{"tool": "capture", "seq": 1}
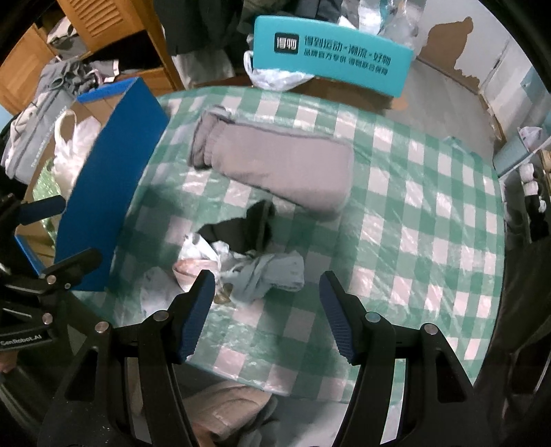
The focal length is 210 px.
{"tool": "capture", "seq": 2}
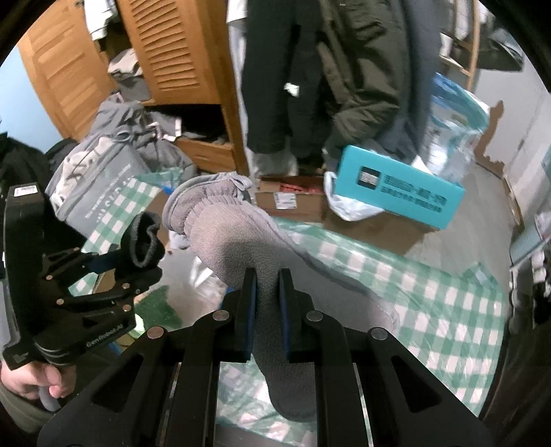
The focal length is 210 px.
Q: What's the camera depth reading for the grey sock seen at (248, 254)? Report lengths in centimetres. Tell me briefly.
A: 12.9cm, roughly.
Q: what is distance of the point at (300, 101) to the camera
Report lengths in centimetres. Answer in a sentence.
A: I'd say 46.8cm.
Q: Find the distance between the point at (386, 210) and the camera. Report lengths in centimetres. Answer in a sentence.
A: It's about 48.2cm away.
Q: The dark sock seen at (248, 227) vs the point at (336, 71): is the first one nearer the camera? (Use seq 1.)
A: Yes
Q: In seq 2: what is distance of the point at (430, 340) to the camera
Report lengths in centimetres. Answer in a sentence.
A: That's 27.0cm.
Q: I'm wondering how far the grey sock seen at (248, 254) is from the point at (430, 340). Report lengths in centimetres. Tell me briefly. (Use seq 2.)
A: Roughly 41.3cm in a straight line.
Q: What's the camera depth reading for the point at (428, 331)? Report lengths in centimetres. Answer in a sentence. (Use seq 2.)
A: Its depth is about 28.0cm.
